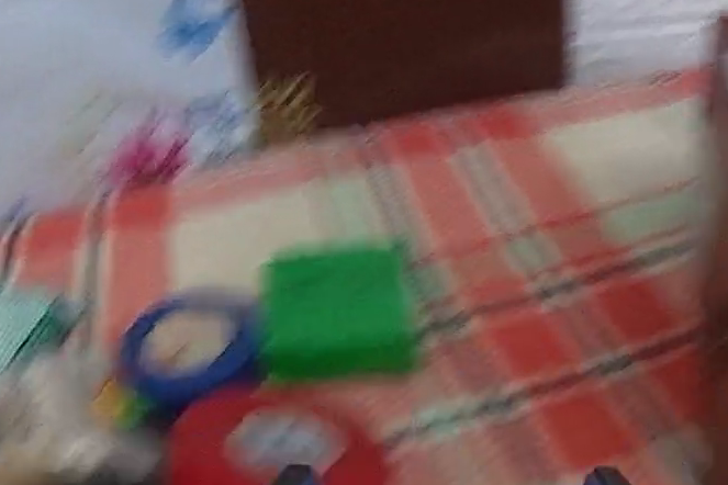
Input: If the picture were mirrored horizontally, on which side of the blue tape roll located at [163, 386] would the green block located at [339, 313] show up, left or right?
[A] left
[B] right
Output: [A]
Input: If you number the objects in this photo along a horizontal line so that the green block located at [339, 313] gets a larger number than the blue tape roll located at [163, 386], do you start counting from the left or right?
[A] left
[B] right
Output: [A]
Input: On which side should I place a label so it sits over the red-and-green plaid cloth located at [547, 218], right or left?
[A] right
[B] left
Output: [A]
